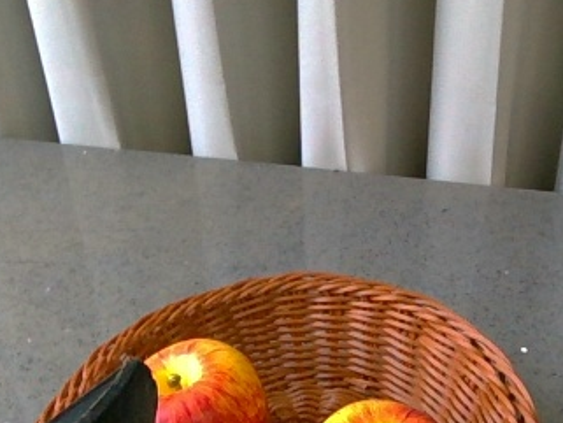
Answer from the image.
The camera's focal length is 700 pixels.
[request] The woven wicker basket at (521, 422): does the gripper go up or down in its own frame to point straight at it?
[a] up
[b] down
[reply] b
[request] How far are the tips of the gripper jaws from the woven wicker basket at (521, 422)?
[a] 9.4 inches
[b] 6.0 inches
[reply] a
